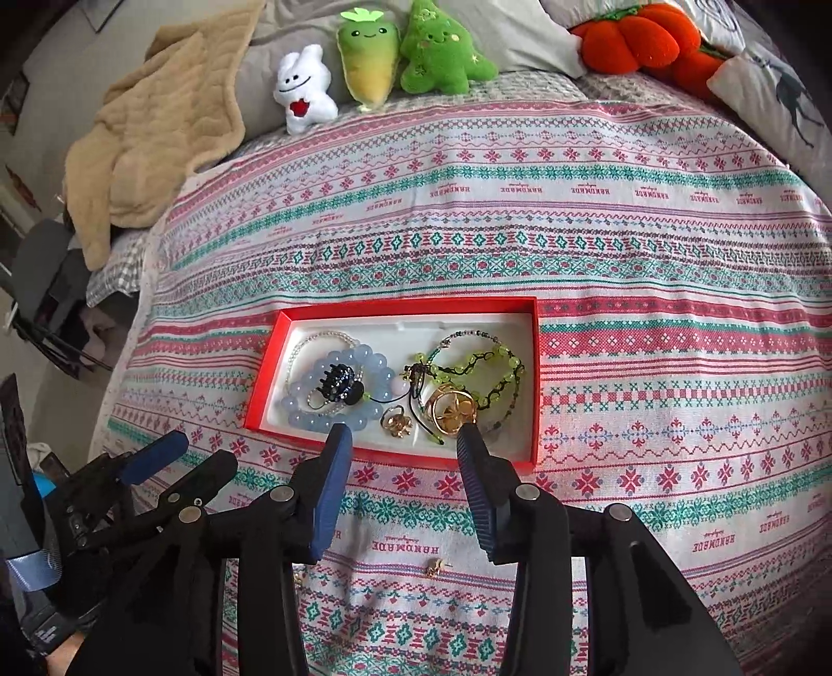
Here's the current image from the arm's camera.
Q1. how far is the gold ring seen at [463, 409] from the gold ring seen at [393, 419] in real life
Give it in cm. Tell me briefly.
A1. ~4.1 cm

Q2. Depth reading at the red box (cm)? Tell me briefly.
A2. Around 22.3 cm.

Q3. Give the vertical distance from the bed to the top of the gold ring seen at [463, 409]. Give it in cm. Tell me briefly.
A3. It reaches 3.0 cm.

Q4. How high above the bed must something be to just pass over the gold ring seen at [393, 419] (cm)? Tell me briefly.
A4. Its top is 2.8 cm up.

